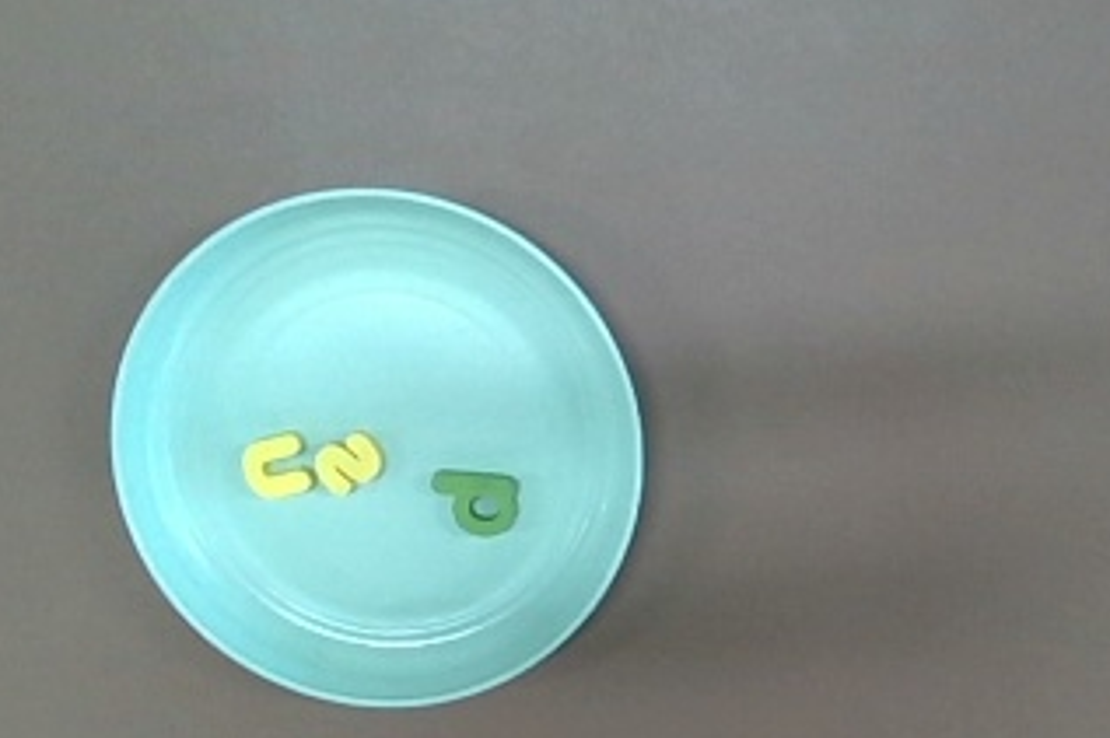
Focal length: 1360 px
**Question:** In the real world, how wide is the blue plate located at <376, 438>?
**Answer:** Something like 19.8 centimetres.

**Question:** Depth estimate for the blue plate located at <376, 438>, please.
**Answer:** Somewhere near 52.6 centimetres.

